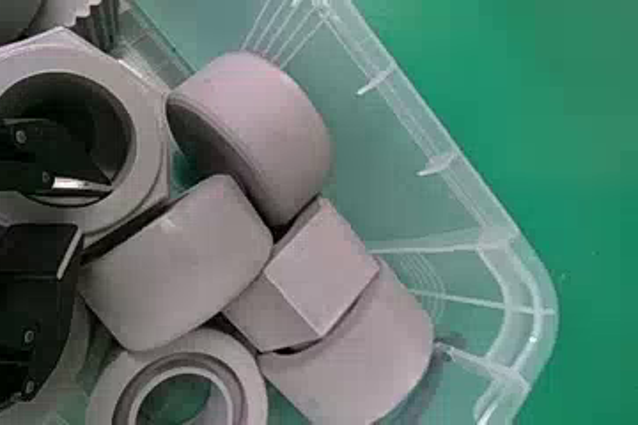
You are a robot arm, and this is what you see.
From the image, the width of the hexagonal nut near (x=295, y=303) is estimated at 2 in.
